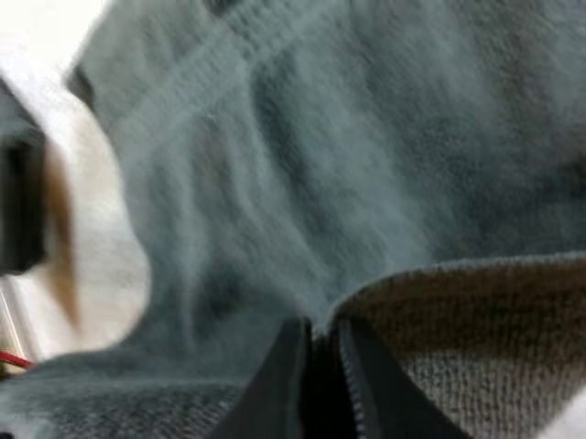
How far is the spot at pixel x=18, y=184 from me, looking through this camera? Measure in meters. 0.403
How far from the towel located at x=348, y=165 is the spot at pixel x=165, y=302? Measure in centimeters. 16.9
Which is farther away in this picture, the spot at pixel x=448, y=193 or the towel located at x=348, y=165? towel located at x=348, y=165
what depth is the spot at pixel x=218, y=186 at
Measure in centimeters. 27.0
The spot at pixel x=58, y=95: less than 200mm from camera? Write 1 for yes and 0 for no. 0
